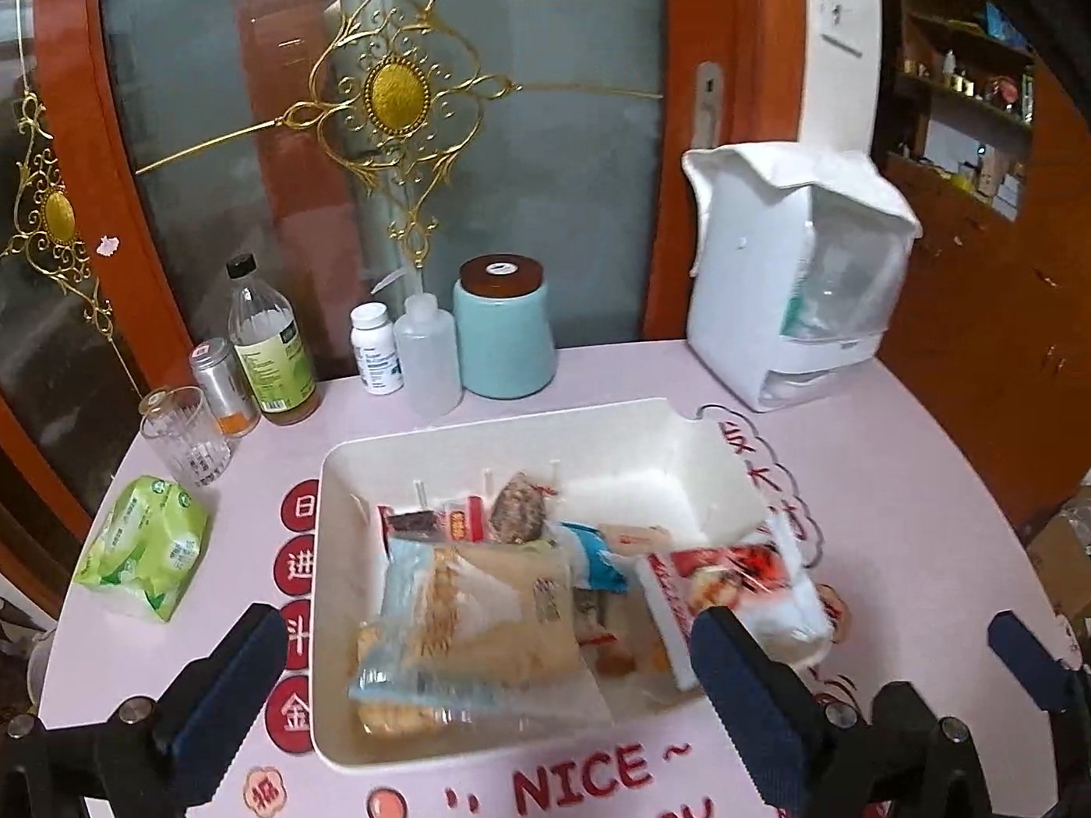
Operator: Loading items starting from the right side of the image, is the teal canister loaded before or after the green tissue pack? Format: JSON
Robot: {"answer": "before"}
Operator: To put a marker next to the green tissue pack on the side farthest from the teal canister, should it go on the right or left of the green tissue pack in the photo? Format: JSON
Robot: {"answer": "left"}
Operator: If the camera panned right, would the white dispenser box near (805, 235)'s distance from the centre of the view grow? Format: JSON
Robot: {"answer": "no"}
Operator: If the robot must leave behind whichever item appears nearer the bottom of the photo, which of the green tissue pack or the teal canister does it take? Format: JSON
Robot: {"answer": "the teal canister"}
